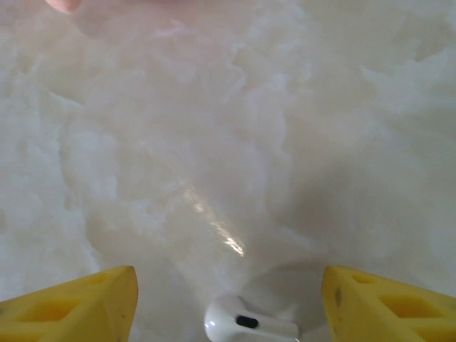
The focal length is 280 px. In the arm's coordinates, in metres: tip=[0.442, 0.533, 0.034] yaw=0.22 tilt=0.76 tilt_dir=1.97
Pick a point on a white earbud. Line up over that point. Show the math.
White earbud: at (249, 327)
Going straight down, the gripper lands at: (236, 276)
Gap right in the image ≈ 0.005 m
Gap up in the image ≈ -0.015 m
Image right, in the arm's axes = (cos(yaw), sin(yaw)) = (cos(0.22), sin(0.22)) = (0.976, 0.218)
Image up, in the arm's axes = (-sin(yaw), cos(yaw)) = (-0.218, 0.976)
Move = gap right * image right + gap up * image up = 0.005 * (0.976, 0.218) + (-0.015) * (-0.218, 0.976) = (0.008, -0.014) m
Target = tip + move = (0.442, 0.533) + (0.008, -0.014) = (0.450, 0.519) m
Distance to move = sqrt(0.008^2 + (-0.014)^2) = 0.016 m
Lined up already (within 0.02 m)? 0.016 < 0.02, so yes
